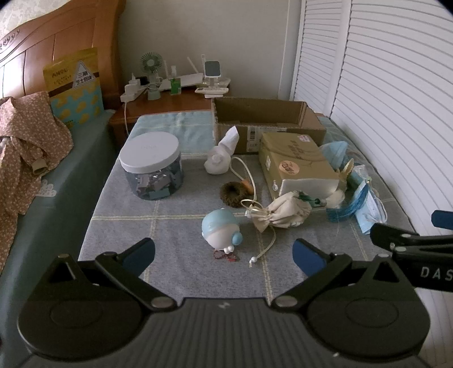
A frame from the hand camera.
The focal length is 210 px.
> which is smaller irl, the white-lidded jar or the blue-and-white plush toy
the blue-and-white plush toy
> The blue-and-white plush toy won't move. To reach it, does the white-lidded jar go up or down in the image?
down
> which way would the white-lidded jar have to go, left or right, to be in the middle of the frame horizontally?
right
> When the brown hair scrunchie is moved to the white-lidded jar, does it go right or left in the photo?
left
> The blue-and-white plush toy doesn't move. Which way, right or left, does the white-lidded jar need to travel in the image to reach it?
right
